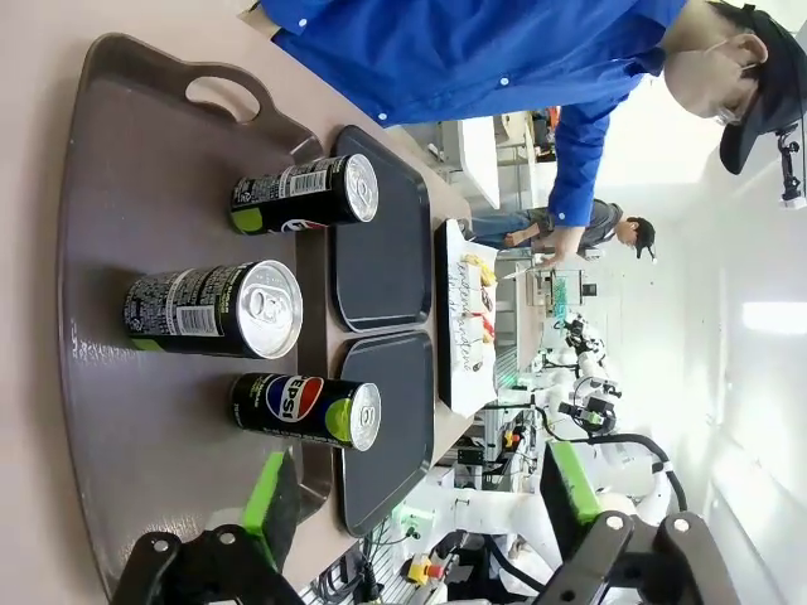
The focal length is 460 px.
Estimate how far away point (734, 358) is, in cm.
322.4
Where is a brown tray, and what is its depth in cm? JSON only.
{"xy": [158, 158], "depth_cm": 29.2}
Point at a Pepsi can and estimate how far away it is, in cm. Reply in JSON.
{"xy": [334, 412], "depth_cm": 31.3}
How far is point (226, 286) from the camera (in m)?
0.219
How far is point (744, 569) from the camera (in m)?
2.506
